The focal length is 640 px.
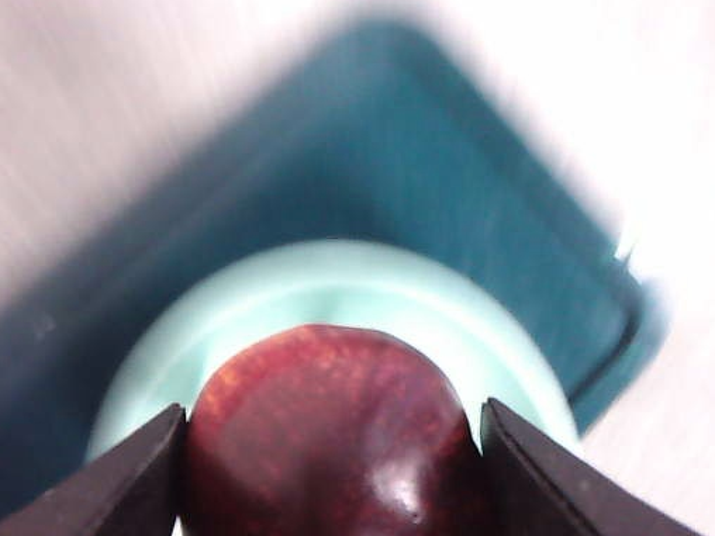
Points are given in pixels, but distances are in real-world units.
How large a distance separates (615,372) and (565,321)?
0.082 feet

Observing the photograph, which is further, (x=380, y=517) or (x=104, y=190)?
(x=104, y=190)

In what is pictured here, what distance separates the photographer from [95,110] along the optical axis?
8.45 inches

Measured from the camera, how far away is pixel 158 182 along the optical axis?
21.5cm

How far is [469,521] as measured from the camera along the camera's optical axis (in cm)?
10.2

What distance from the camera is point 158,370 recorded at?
20.5 cm

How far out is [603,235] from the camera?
0.236m

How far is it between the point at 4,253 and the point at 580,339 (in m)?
0.197

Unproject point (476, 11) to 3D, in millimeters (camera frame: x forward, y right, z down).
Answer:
(238, 44, -95)

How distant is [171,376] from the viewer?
205 mm

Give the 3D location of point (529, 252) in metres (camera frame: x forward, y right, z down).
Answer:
(0.230, 0.061, -0.006)

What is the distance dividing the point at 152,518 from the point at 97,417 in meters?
0.113

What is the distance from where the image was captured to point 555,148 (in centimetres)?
23.7

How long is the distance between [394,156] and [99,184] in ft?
0.333

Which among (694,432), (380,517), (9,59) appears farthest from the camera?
(694,432)

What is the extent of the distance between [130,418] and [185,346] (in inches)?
1.10

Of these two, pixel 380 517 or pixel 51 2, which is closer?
pixel 380 517

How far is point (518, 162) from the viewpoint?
23.4cm

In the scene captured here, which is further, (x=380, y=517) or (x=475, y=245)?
(x=475, y=245)

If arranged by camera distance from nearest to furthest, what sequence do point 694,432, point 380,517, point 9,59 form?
point 380,517 < point 9,59 < point 694,432

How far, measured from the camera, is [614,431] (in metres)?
0.230

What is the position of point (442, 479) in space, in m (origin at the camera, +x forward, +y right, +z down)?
(0.101, 0.013, 0.033)
